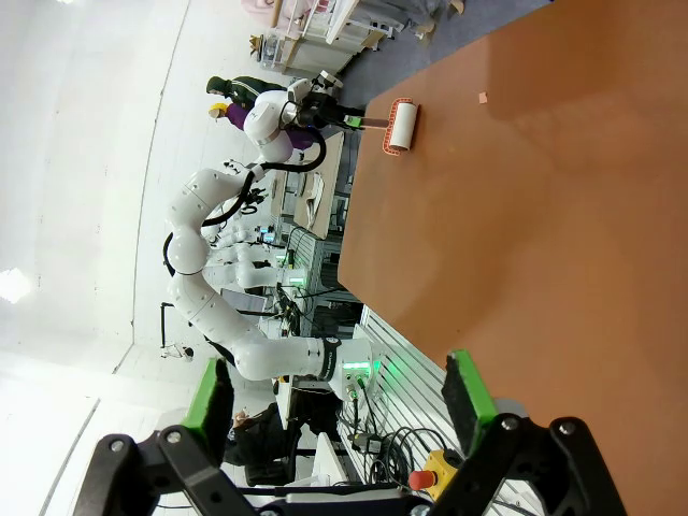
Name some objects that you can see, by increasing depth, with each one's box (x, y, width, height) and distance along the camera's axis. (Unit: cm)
red emergency stop button: [408, 470, 30, 21]; 65.1 cm
white cylindrical roll: [389, 102, 28, 48]; 84.7 cm

